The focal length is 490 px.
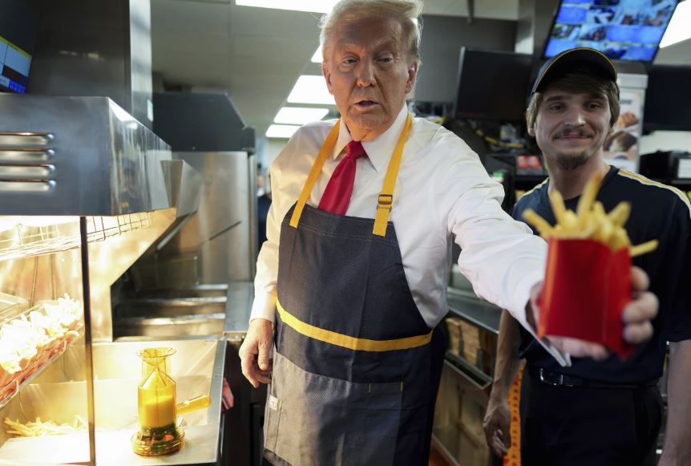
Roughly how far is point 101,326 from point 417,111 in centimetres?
252

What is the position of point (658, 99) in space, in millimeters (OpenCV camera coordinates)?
(2359, -1003, 3697)

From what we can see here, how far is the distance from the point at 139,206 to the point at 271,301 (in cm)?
59

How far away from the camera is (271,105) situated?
340 inches

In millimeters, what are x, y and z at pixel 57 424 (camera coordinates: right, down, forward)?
(-919, 611, 1564)

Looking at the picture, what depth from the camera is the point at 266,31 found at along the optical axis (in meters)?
4.88

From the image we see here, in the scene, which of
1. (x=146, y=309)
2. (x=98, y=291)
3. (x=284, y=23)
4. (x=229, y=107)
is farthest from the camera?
(x=284, y=23)

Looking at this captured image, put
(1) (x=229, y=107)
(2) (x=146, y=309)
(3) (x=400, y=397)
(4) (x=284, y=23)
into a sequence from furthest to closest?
(4) (x=284, y=23)
(1) (x=229, y=107)
(2) (x=146, y=309)
(3) (x=400, y=397)

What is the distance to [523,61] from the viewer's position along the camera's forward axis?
3.31 m

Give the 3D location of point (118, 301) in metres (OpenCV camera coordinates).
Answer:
(-1.30, 0.39, 2.80)

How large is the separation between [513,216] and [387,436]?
975mm

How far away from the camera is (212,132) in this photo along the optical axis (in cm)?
366

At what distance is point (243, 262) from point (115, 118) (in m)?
2.74

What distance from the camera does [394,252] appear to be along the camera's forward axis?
1211 millimetres

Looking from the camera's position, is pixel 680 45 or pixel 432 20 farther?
pixel 680 45

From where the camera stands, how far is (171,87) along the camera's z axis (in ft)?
23.0

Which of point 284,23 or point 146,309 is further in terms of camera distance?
point 284,23

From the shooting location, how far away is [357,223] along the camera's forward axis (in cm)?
125

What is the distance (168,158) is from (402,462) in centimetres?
117

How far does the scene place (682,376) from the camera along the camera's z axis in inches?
51.1

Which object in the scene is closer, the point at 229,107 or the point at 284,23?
the point at 229,107

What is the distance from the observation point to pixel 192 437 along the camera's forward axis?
4.17 ft

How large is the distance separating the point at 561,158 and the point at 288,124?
1046cm
